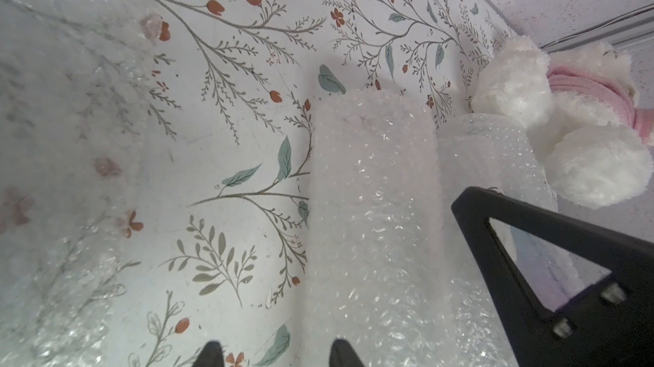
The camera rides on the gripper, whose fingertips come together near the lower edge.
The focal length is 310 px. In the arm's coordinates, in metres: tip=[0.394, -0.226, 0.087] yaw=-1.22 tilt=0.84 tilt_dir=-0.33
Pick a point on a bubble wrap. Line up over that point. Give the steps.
Bubble wrap: pixel (398, 295)
Where the gripper would land: (191, 305)
Error right in the image ≈ 0.093 m
Error up in the image ≈ 0.002 m
Image right, in the arm's axes = (cos(yaw), sin(yaw)) = (cos(-1.22), sin(-1.22)) = (0.344, -0.939)
Image up, in the arm's axes = (-sin(yaw), cos(yaw)) = (0.939, 0.344)
Move = error right * image right + error up * image up = 0.093 * (0.344, -0.939) + 0.002 * (0.939, 0.344) = (0.034, -0.087) m
Target = tip + move = (0.394, -0.226) + (0.034, -0.087) = (0.428, -0.313) m
Length of the move = sqrt(0.034^2 + (-0.087)^2) = 0.093 m
Lined up before the move (within 0.02 m)? 0.093 >= 0.02, so no
